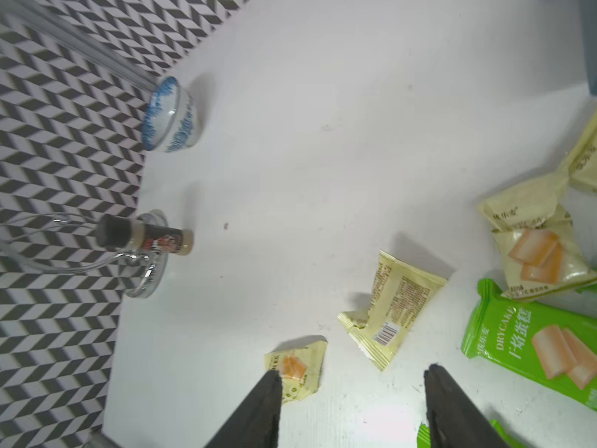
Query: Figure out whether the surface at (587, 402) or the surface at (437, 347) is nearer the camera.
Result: The nearer one is the surface at (587, 402).
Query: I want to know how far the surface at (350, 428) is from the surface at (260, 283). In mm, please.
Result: It comes to 172 mm.
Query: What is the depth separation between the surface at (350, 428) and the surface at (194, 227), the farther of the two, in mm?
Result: Estimated 231 mm.
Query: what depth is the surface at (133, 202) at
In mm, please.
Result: About 655 mm.
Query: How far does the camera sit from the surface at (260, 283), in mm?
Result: Somewhere near 318 mm.
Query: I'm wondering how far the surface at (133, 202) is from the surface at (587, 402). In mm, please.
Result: It's about 781 mm.
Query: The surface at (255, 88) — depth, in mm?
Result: 409 mm.
